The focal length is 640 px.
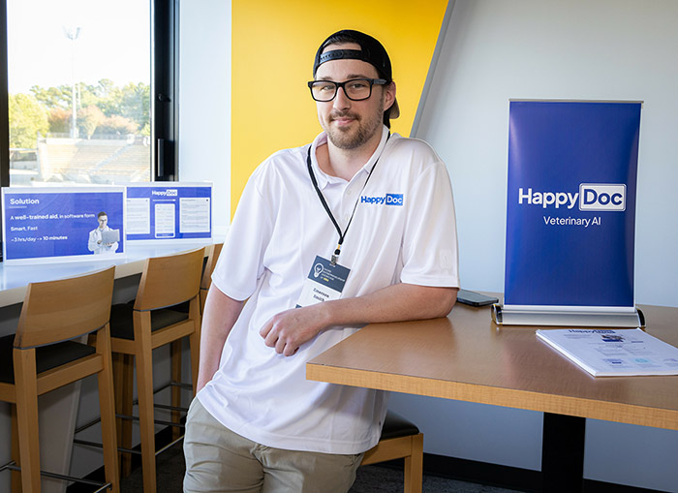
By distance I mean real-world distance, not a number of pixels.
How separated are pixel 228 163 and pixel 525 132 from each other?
2718mm

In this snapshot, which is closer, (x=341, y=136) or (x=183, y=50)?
(x=341, y=136)

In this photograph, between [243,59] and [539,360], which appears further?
[243,59]

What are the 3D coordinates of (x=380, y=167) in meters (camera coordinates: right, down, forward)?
(0.11, -0.21, 1.69)

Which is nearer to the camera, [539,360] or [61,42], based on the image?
[539,360]

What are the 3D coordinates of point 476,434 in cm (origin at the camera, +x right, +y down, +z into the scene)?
(68, 93, 316)

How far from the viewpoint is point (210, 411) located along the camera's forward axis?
5.32 ft

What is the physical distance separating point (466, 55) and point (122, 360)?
87.2 inches

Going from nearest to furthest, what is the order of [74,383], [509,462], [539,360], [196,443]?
[539,360] < [196,443] < [74,383] < [509,462]

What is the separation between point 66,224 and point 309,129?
1.40 m

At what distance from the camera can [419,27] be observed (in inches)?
123

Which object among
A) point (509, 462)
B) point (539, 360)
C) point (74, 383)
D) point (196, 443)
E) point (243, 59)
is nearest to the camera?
point (539, 360)

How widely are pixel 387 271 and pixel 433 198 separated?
0.22 meters

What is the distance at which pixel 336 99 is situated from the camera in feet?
5.60

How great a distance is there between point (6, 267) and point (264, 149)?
5.17 ft

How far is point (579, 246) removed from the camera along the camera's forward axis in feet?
4.84

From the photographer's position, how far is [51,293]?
6.84 ft

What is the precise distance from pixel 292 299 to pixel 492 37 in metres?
2.00

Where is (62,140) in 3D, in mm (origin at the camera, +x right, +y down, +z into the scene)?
(-1443, -551, 3328)

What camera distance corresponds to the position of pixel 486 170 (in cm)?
312

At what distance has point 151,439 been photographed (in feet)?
8.93

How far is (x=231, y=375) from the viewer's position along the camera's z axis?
1.68 metres

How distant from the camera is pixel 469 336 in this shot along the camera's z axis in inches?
54.9
